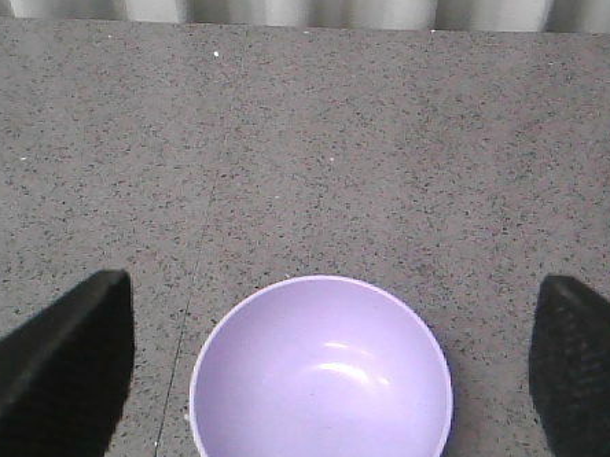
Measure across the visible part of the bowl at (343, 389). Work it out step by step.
True size ≈ 13.3 cm
Edge pixels: (190, 389), (451, 389)
Size in pixels = 451 - 190 = 261 px
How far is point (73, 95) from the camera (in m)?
0.612
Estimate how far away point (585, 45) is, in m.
0.682
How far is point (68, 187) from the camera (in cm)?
53.2
